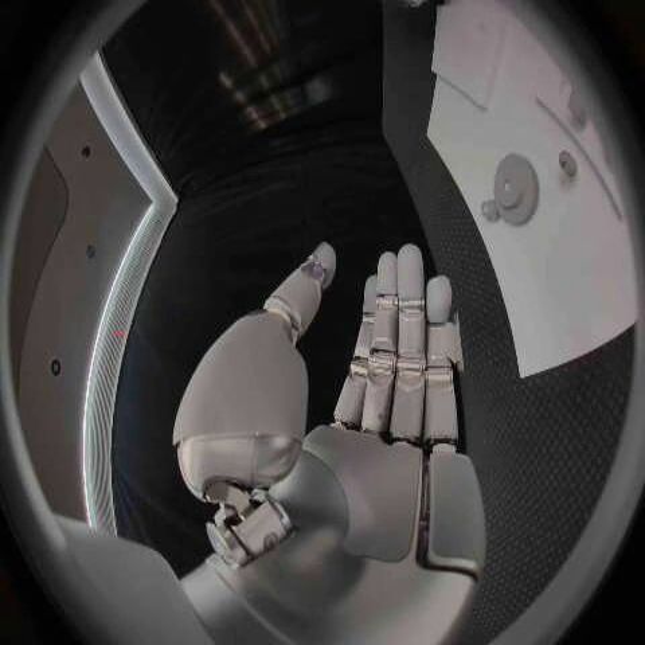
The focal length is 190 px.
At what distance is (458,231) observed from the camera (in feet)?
0.807

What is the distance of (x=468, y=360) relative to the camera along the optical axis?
0.829ft

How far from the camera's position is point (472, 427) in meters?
0.229

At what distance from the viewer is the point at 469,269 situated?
0.760 feet

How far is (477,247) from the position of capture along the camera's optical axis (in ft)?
0.660

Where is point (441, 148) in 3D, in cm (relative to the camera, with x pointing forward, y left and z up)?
(22.9, -20.7, 24.9)

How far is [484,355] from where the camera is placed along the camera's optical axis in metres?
0.206

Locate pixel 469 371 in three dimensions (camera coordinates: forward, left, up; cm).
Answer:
(24.7, -24.3, -6.5)

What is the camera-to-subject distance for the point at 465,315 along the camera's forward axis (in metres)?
0.256

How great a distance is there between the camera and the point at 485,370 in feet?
0.662

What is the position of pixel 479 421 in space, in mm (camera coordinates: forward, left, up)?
(212, -243, -124)

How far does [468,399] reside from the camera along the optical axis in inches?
9.79
